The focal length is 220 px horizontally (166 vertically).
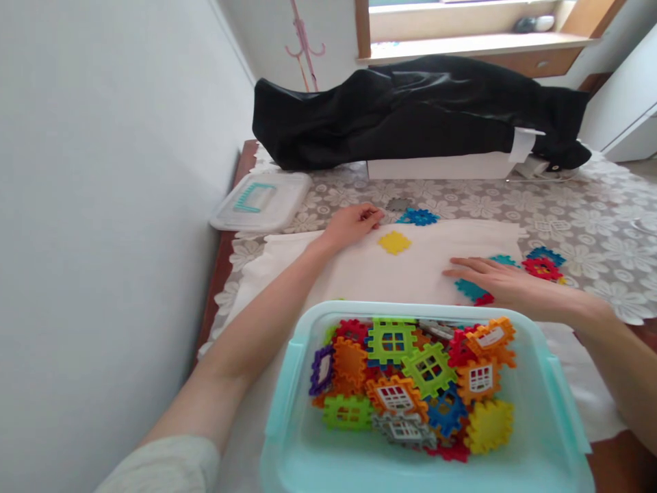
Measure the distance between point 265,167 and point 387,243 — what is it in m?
0.480

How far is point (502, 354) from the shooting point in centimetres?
20.0

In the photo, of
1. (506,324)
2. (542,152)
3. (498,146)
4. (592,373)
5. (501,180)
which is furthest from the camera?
(501,180)

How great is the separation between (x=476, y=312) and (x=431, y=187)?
1.398 feet

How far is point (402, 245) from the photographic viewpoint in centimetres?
39.3

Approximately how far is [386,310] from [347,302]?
1.65 inches

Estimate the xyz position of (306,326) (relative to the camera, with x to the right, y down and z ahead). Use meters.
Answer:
(-0.019, 0.103, 0.223)

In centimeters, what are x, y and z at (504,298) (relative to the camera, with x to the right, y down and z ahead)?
(21.9, 8.8, 23.5)

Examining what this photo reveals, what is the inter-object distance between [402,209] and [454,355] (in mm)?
359

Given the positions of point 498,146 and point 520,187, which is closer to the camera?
point 498,146

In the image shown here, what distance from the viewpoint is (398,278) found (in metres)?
0.362

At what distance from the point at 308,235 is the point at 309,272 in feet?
0.430

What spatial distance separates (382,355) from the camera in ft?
0.734

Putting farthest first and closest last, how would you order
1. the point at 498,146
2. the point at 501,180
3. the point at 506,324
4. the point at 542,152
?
the point at 501,180
the point at 542,152
the point at 498,146
the point at 506,324

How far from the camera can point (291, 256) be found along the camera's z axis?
1.355 ft

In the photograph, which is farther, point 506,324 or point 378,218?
point 378,218

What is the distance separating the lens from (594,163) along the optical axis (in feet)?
1.431

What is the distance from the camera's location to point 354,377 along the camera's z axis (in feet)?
0.781

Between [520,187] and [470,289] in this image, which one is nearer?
[470,289]

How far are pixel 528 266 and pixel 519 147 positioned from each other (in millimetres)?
302

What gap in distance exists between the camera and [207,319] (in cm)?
41.4

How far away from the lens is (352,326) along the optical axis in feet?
0.914

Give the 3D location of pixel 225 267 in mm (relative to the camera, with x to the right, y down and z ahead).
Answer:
(-188, 51, 466)
